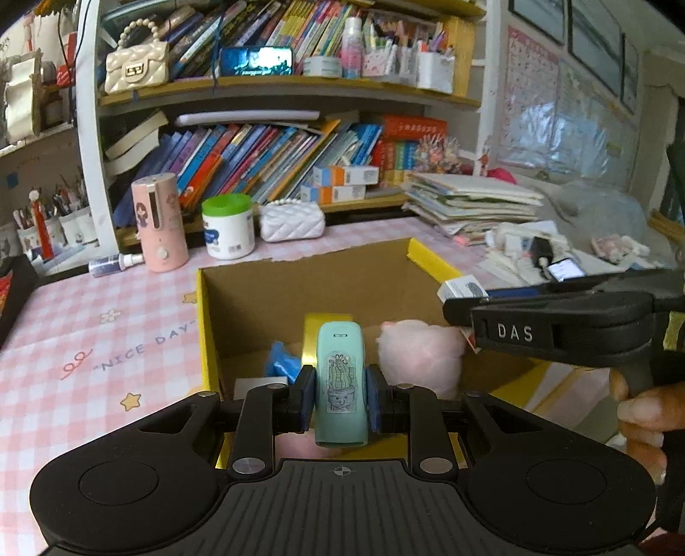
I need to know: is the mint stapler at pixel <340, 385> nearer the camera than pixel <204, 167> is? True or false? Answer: True.
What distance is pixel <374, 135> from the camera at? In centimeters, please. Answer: About 75.2 cm.
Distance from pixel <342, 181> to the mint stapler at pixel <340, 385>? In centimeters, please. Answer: They're about 65.6 cm apart.
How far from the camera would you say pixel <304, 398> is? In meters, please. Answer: About 0.111 m from the camera.
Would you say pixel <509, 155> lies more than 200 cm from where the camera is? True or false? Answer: False.
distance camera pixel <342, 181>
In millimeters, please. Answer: The camera is 722 mm from pixel <342, 181>.
